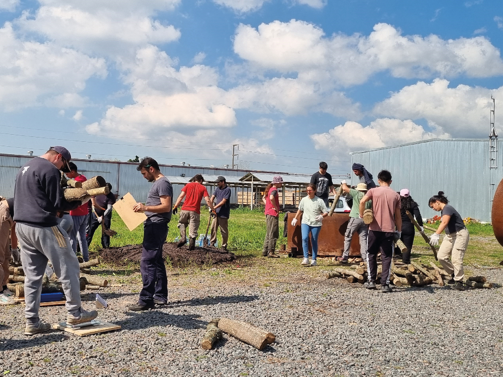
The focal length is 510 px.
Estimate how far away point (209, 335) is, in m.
4.832
